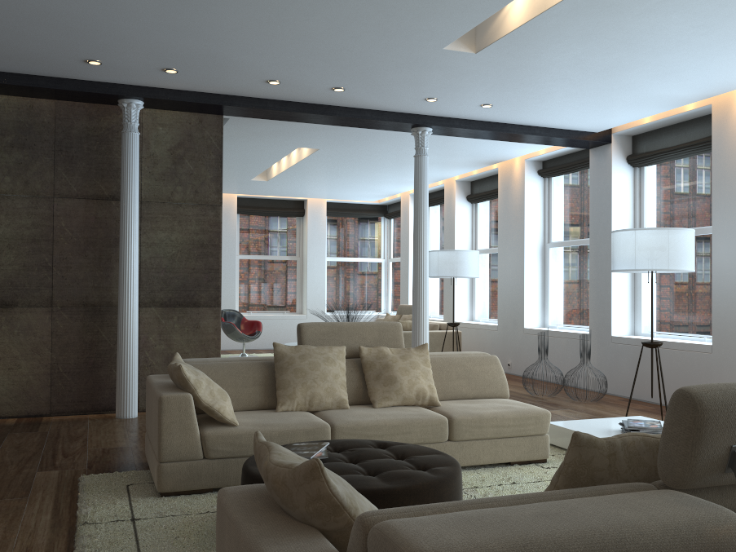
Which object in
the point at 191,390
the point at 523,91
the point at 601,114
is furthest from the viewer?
the point at 601,114

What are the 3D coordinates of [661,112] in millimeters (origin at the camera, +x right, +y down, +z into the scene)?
(3084, -1713, 7621)

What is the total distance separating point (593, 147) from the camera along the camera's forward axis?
28.4 feet

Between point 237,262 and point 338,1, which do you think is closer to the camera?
point 338,1

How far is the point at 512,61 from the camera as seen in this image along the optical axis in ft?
18.8

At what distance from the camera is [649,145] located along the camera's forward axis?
818cm

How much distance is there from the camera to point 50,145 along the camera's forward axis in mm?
6612

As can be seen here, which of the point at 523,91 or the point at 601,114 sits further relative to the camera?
the point at 601,114

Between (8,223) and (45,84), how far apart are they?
1.29m

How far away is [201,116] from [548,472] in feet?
15.4

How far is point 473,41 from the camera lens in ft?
18.2

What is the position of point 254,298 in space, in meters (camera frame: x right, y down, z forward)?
(-2.27, 0.46, 14.45)

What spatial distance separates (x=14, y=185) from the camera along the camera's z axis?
650 centimetres

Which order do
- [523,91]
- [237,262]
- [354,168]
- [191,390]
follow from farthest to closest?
[237,262] > [354,168] > [523,91] > [191,390]

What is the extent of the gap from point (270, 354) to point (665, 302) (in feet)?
23.4

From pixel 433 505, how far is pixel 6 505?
315cm

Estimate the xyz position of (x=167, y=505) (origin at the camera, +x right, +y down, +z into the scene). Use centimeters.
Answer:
(-107, 122, 384)

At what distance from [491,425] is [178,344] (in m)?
3.51

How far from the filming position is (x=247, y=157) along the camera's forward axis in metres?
10.00

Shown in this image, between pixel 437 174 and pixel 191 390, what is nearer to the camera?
pixel 191 390

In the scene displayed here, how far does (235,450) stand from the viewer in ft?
13.5

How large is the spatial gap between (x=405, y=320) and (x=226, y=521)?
9449mm

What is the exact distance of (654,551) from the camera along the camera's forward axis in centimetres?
147
